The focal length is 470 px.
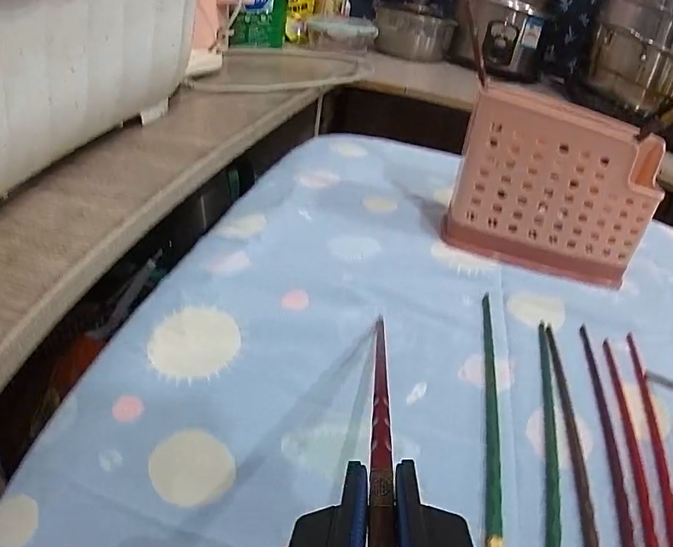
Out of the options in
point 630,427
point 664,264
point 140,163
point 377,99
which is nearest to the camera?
point 630,427

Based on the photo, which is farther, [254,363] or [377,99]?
[377,99]

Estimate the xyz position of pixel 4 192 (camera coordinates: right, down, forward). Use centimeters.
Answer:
(-25.0, -7.2, 28.6)

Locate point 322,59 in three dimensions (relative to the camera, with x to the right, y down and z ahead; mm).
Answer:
(-30, -365, 739)

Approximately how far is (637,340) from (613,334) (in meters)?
0.026

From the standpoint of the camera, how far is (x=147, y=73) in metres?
0.379

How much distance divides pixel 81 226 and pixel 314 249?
0.187 metres

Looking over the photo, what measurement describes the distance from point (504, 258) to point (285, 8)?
683mm

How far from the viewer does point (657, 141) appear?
1.175 feet

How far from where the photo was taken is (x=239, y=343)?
0.296m

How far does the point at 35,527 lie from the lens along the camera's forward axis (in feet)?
0.587

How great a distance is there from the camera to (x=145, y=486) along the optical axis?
209mm

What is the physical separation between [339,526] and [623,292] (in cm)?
41.6

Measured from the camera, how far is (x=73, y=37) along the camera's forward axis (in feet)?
0.892

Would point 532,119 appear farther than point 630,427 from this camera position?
Yes

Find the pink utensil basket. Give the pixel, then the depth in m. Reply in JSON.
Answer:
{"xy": [554, 205], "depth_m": 0.367}

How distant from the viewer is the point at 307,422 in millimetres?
252

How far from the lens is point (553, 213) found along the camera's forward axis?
14.57 inches
